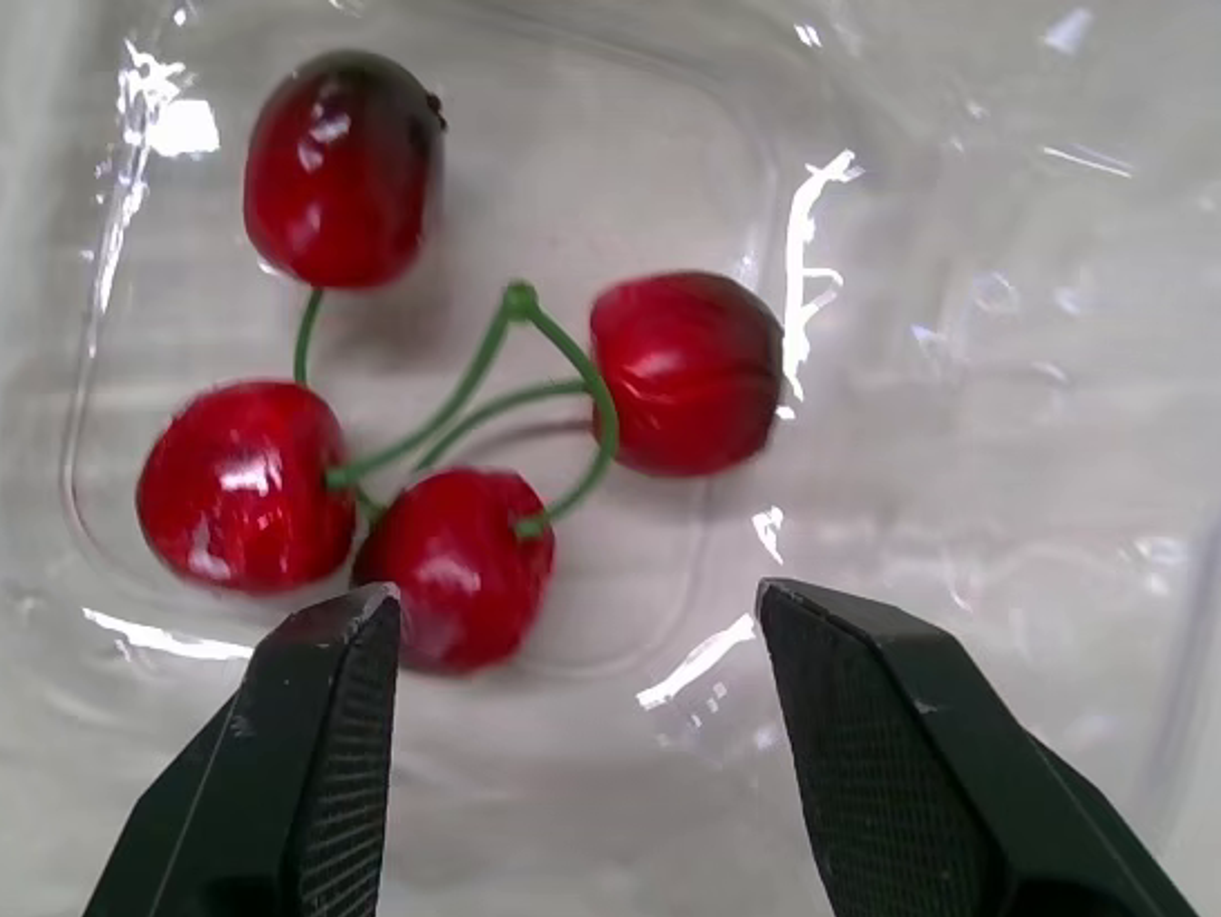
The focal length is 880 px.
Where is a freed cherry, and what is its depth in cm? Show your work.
Pixel: (242, 515)
Opposite edges: (226, 386), (259, 594)
Span in the image = sqrt((259 - 226)**2 + (594 - 386)**2) = 211 px
Real span ~ 2.9 cm
Distance = focal length * real span / span in the image = 880 * 2.9 / 211 = 12.1 cm
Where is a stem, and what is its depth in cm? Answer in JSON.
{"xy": [549, 390], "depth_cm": 14.3}
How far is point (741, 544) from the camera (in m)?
0.147
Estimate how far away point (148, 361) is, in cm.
13.9
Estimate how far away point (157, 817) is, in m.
0.064
